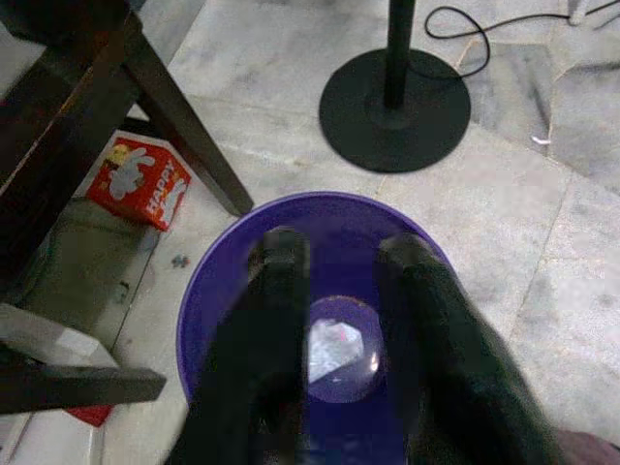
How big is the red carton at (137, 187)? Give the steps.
Physical size ≈ 14.1 cm
Edge pixels: (124, 216), (157, 146)
Size in the image = √((157 − 124)² + (216 − 146)²) = 77 px
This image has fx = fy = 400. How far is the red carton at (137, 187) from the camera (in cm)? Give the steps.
Depth = focal length × physical size ÷ size in the image = 400 × 14.1 ÷ 77 = 73.2 cm
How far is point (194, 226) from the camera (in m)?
0.759
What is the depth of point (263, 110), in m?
0.815
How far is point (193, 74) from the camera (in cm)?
87.4
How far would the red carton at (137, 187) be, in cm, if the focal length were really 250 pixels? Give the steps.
Depth = focal length × physical size ÷ size in the image = 250 × 14.1 ÷ 77 = 45.8 cm
